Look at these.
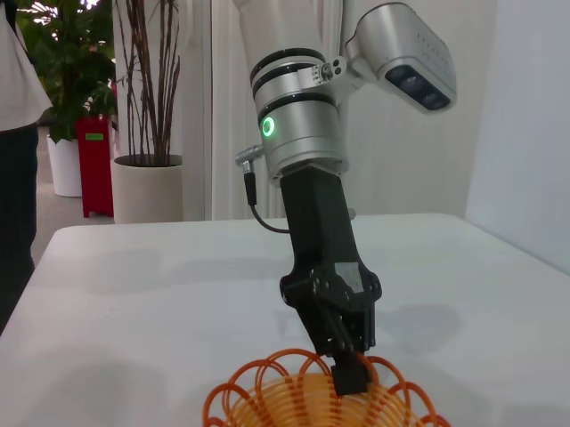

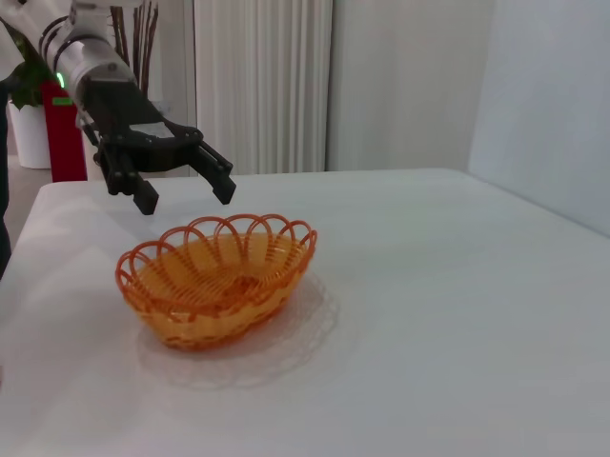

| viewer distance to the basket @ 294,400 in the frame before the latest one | 0.3 m |
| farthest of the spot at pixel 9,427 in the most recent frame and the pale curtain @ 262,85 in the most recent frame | the pale curtain @ 262,85 in the most recent frame |
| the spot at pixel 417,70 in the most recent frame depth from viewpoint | 1.1 m |
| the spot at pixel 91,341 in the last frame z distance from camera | 0.4 m |
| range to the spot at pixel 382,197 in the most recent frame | 0.7 m |
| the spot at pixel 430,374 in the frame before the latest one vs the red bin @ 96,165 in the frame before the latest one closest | the spot at pixel 430,374 in the frame before the latest one |
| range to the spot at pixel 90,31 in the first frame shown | 2.6 m |
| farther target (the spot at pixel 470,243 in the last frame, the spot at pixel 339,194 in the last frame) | the spot at pixel 339,194 in the last frame |
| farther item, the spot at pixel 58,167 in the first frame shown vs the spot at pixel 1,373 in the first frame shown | the spot at pixel 58,167 in the first frame shown |
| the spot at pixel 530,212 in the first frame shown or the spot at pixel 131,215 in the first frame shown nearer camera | the spot at pixel 530,212 in the first frame shown |
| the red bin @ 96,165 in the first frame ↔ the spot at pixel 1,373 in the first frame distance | 2.7 m |
